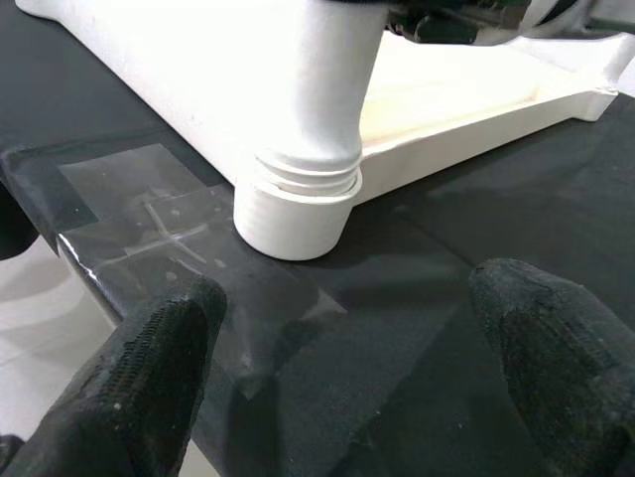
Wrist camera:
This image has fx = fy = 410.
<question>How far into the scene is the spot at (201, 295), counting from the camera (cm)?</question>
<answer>8.8 cm</answer>
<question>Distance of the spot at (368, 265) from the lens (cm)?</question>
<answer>19.5 cm</answer>
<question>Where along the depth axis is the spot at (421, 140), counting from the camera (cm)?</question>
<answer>23.1 cm</answer>
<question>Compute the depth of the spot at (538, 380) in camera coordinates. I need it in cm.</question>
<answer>7.5 cm</answer>
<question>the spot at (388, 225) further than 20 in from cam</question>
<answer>no</answer>
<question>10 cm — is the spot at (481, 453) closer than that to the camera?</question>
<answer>no</answer>
